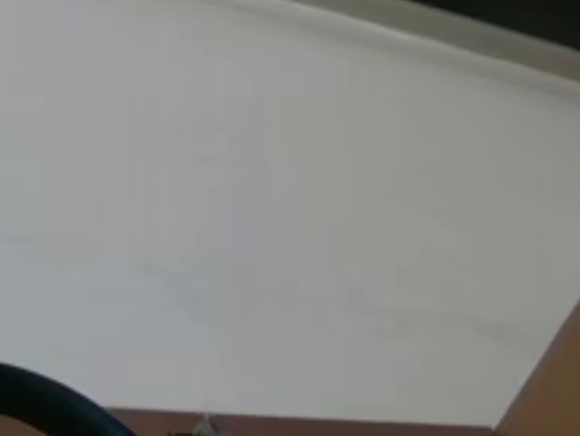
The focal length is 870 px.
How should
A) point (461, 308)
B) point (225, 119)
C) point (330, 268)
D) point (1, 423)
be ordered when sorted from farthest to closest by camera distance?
1. point (461, 308)
2. point (330, 268)
3. point (1, 423)
4. point (225, 119)

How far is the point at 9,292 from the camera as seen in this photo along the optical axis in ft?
2.047

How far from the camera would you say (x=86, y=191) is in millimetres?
601

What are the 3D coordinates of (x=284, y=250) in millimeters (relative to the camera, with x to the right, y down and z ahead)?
(-6, 26, 699)

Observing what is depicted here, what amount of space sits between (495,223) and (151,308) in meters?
0.307

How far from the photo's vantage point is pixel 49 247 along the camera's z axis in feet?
2.017

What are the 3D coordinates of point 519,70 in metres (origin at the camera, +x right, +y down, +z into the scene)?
(0.174, -0.112, 0.685)

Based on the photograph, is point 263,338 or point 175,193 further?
point 263,338

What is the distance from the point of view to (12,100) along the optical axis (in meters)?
0.543

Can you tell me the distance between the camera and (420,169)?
705mm

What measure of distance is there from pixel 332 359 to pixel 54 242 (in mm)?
296

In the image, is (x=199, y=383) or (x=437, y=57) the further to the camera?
(x=199, y=383)

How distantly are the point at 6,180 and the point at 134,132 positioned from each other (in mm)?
93

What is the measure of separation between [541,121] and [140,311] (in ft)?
1.168

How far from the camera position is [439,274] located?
2.560 ft

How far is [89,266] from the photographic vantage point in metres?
0.637

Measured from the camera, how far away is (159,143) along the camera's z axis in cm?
60.1

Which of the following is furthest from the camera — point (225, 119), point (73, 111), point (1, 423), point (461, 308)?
point (461, 308)

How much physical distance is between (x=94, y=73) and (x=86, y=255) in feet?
0.476

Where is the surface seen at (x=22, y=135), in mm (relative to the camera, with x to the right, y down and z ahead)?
(-177, -55, 560)

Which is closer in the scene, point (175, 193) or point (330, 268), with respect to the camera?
point (175, 193)

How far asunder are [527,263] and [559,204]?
64 mm

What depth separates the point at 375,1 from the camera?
635mm
